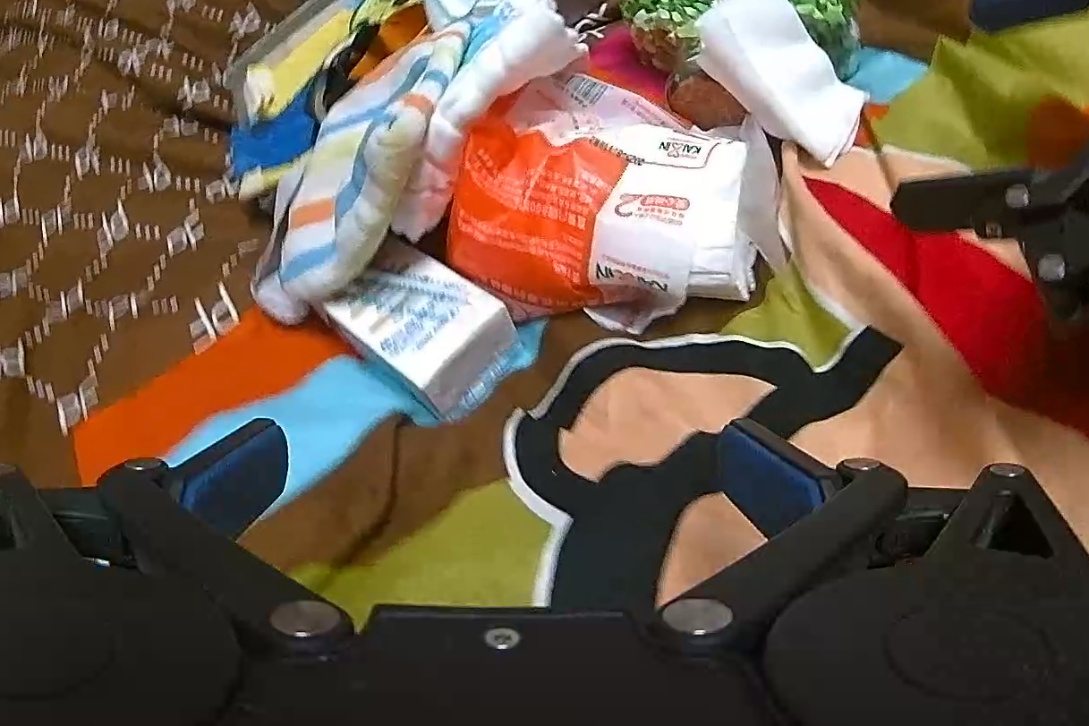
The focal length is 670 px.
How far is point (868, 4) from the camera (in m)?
0.34
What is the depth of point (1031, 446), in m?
0.17
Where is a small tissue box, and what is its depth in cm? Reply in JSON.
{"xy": [424, 328], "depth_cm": 29.5}
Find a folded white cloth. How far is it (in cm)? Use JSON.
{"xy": [780, 75], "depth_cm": 28.7}
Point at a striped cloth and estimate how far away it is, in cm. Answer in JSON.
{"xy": [361, 166], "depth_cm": 28.3}
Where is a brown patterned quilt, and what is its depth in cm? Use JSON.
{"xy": [73, 148], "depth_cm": 50.1}
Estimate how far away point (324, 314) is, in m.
0.33
